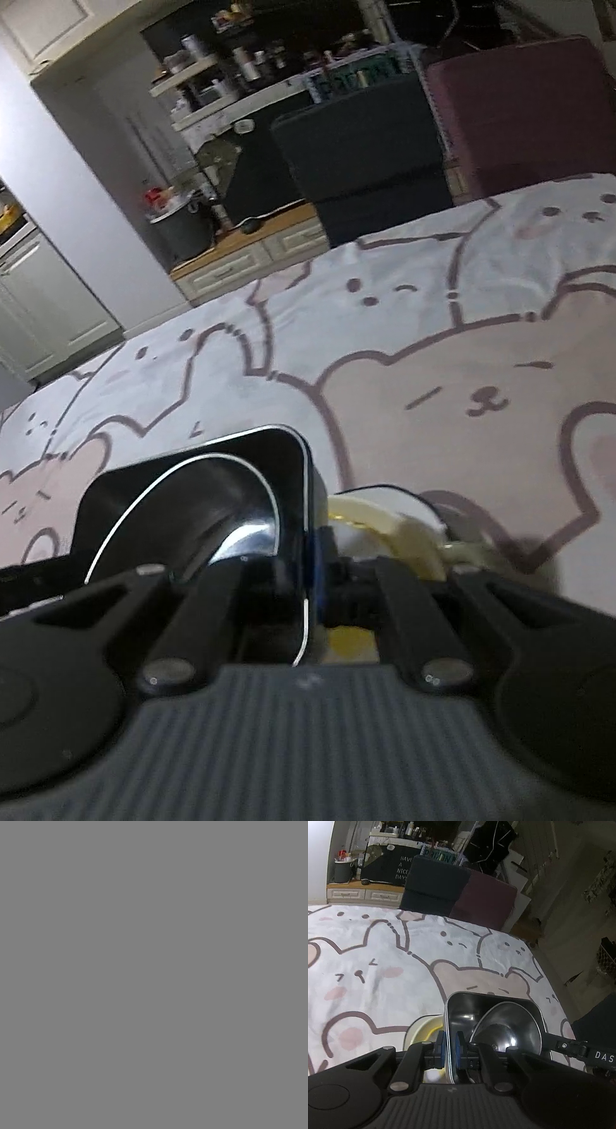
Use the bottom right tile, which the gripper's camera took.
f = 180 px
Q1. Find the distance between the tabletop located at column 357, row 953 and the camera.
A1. 0.374 metres.

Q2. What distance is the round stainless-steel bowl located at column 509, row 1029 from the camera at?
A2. 0.192 metres.

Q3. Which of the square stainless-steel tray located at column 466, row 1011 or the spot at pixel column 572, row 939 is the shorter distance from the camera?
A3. The square stainless-steel tray located at column 466, row 1011.

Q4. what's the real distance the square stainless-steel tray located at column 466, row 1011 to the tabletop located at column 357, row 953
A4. 0.333 metres.

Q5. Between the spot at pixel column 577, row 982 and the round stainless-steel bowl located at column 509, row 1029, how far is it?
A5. 2.551 metres.

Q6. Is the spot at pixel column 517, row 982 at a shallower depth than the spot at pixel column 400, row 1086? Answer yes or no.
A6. No.

